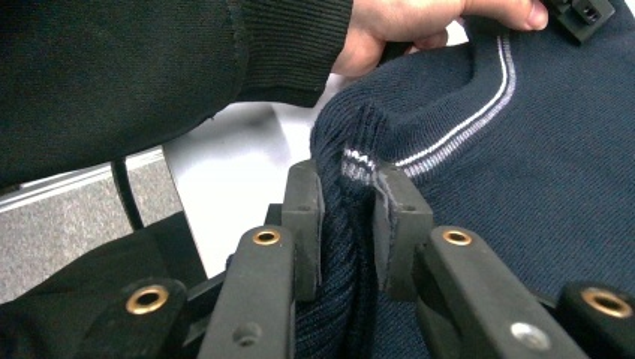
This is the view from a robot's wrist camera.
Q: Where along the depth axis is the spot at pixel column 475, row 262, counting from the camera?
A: The z-distance from the camera to the spot at pixel column 475, row 262 is 0.064 metres.
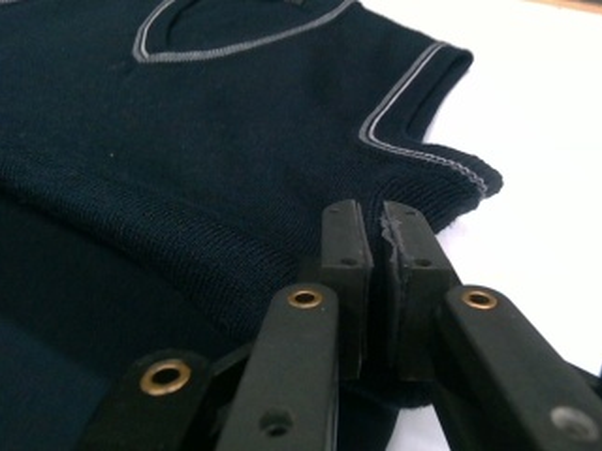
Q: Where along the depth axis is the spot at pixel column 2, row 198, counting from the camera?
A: The z-distance from the camera to the spot at pixel column 2, row 198 is 0.206 metres.
